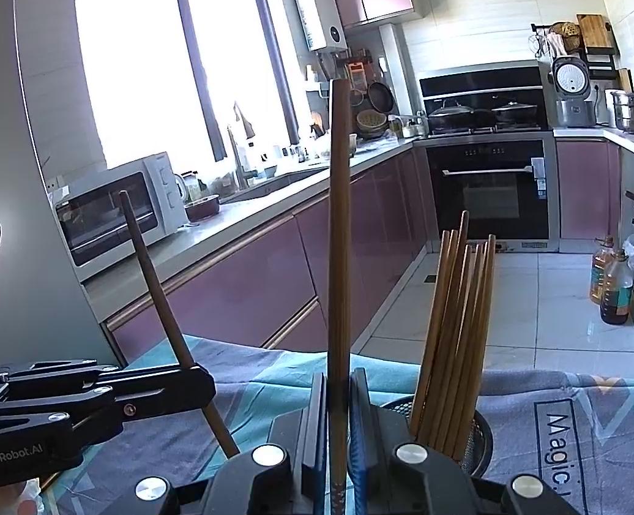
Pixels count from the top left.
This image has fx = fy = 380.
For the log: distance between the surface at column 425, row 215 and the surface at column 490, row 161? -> around 1.9 feet
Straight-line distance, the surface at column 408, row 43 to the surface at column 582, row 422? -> around 9.7 feet
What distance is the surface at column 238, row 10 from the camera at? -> around 6.6 feet
